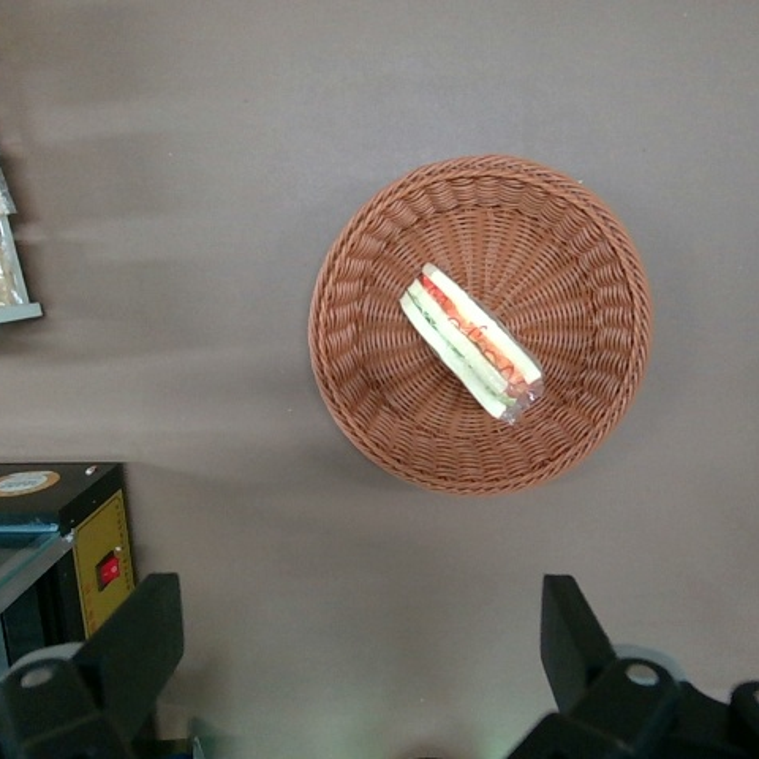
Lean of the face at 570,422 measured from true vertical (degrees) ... 40 degrees
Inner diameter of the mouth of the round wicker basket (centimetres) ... 27.4cm
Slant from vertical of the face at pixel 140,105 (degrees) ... 90 degrees
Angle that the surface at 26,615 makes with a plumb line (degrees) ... 81 degrees
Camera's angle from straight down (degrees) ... 13 degrees
